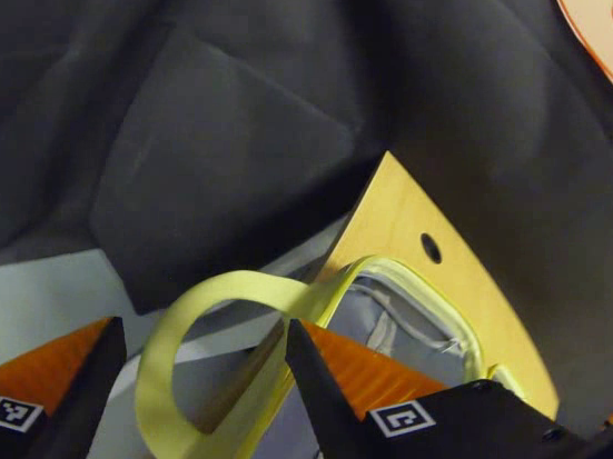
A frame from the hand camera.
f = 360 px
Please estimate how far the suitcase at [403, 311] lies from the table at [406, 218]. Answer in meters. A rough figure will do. Roughly 0.25 m in a straight line.
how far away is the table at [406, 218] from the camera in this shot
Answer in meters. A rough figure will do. I'd say 0.55 m.
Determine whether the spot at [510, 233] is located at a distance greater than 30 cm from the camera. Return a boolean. True
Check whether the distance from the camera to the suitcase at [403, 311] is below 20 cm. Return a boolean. False
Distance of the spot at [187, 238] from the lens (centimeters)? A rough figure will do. It's about 69 cm away.
